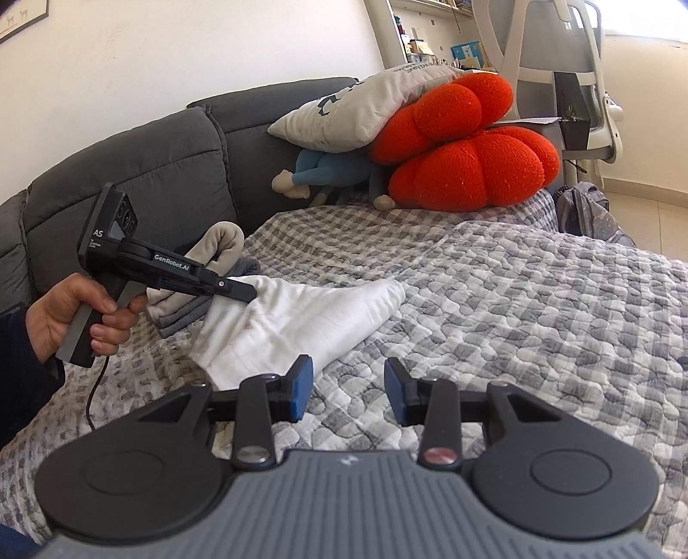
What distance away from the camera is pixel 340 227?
62.0 cm

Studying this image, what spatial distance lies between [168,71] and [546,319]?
117.0 cm

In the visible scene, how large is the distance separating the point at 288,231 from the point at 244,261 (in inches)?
6.64

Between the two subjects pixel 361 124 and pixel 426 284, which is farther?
pixel 361 124

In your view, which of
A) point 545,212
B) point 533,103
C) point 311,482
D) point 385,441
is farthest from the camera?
point 533,103

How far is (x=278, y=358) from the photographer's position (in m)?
0.240

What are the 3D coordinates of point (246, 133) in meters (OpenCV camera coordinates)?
(-0.270, -0.410, 0.769)

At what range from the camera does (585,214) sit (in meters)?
0.575

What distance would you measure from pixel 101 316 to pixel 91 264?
2.04 inches

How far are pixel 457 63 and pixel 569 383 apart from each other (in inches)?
78.04

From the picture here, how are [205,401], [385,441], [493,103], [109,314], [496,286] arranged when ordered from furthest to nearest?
[493,103] > [496,286] > [109,314] > [385,441] > [205,401]

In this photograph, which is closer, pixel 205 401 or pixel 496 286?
pixel 205 401

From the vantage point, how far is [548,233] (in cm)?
36.1

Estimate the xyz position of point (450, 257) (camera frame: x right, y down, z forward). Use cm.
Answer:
(12.6, -3.3, 37.1)

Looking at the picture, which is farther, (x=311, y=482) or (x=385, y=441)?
(x=385, y=441)

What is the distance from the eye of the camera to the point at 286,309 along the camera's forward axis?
0.948 feet

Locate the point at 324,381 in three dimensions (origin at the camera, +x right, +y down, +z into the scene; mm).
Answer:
(-17, 74, 239)

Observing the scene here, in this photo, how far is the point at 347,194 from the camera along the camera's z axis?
2.670 ft

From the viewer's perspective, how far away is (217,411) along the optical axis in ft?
0.267

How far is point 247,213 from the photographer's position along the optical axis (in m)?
0.761

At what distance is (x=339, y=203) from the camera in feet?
2.534

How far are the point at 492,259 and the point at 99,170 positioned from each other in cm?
82.9

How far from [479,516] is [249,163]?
83.9 cm
